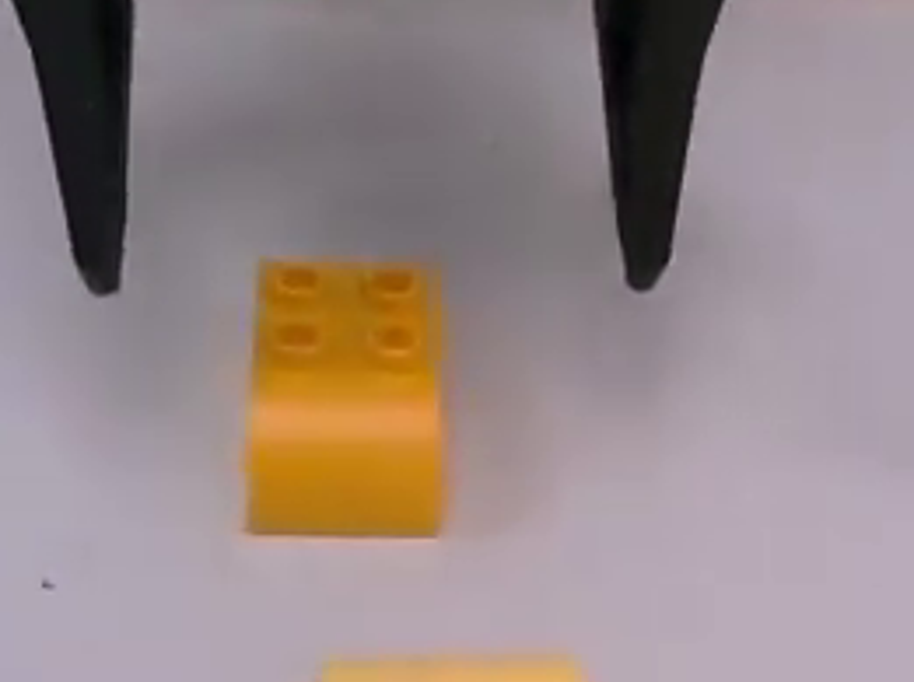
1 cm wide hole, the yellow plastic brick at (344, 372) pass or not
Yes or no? no
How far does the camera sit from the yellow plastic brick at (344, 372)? It's about 22.8 cm away.
